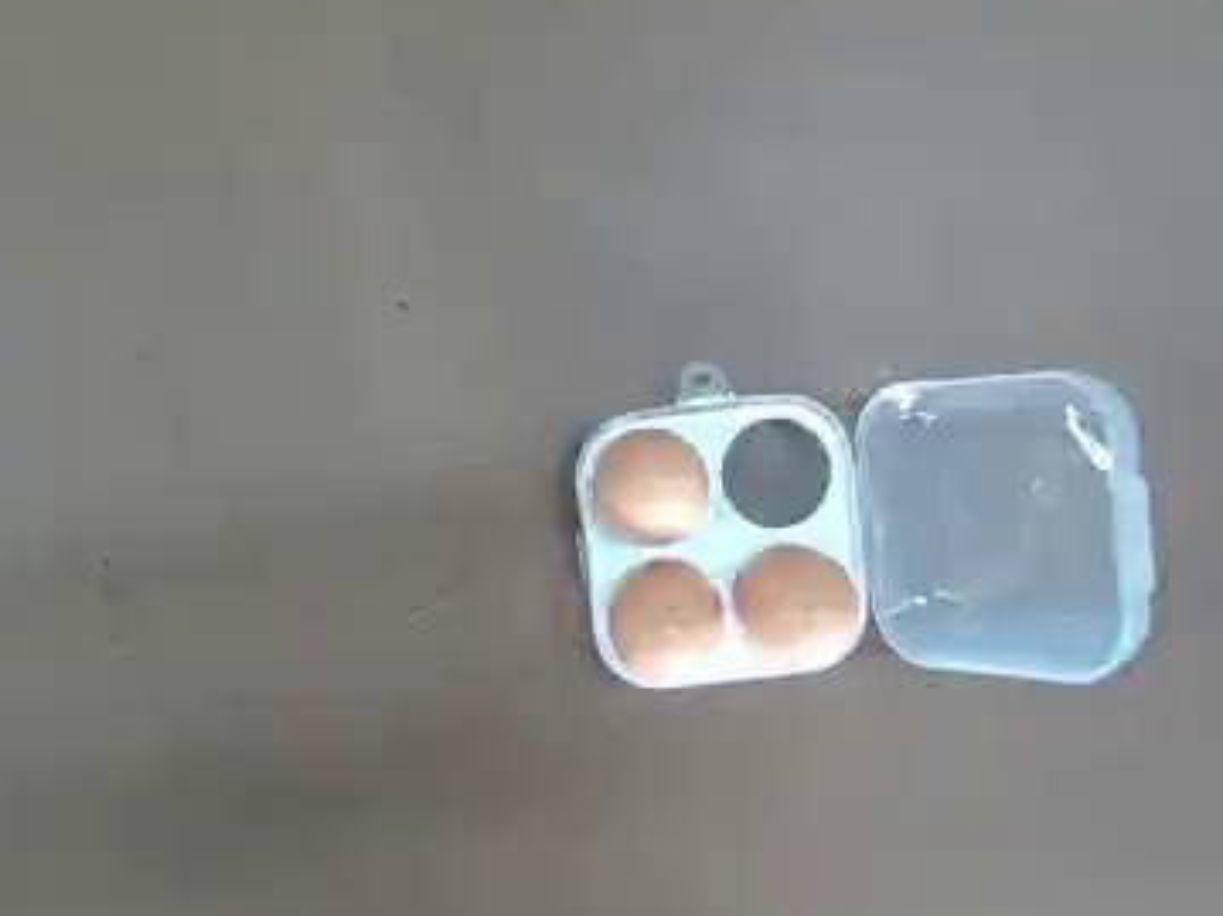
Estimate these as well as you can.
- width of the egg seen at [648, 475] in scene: 0.040 m
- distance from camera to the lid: 0.477 m
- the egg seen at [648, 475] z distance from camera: 0.468 m
